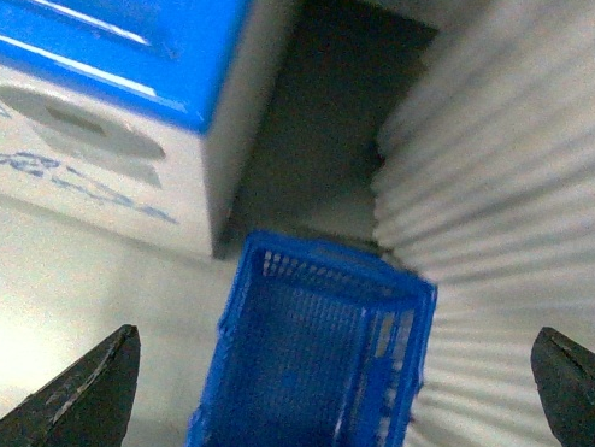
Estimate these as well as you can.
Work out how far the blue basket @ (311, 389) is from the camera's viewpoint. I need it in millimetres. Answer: 811
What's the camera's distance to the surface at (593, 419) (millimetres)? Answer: 81
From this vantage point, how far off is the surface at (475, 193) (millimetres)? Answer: 585
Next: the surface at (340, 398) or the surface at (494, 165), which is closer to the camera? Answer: surface at (494, 165)
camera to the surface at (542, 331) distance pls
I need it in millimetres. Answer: 96
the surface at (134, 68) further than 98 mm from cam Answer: Yes.
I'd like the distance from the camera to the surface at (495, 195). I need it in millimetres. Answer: 541
